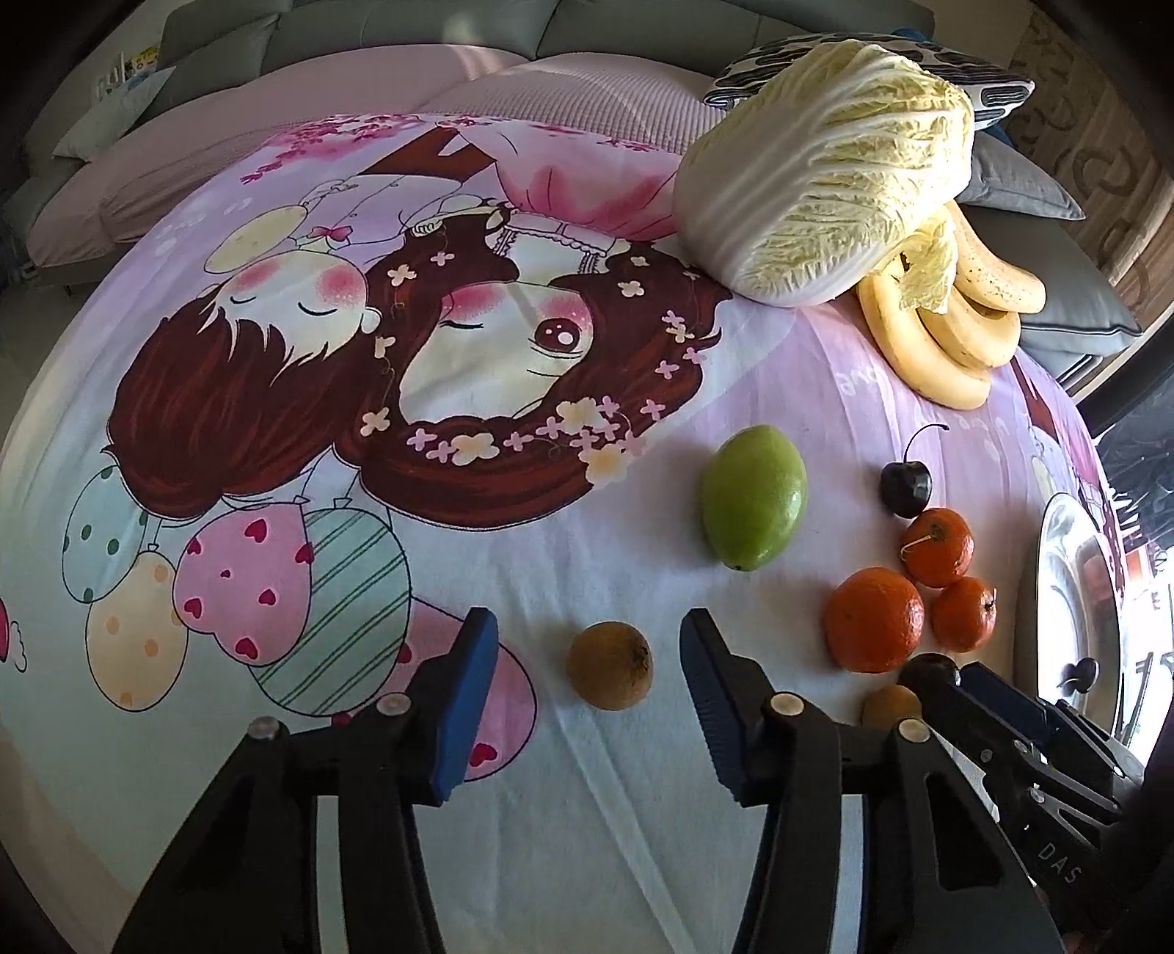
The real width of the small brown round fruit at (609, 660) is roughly 1.0 inches.
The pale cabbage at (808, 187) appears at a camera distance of 5.3 inches.
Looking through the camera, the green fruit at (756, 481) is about 5.6 inches away.
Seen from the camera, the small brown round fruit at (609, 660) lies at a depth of 4.7 inches.
